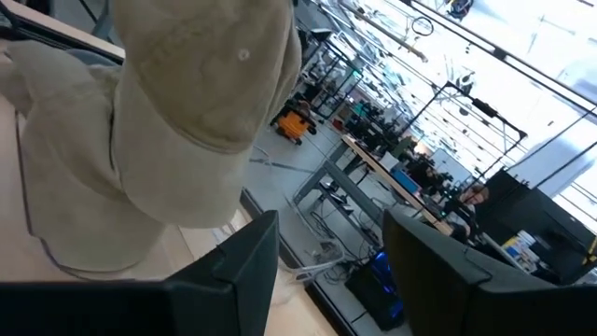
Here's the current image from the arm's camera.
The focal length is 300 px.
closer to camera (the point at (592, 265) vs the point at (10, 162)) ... The point at (10, 162).
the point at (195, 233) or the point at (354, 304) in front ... The point at (195, 233).
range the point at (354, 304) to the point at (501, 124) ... 2.34 m.
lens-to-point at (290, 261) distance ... 0.51 m.
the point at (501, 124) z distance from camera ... 3.02 m.
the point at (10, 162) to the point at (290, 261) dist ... 0.39 m.
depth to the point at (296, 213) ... 2.88 m.
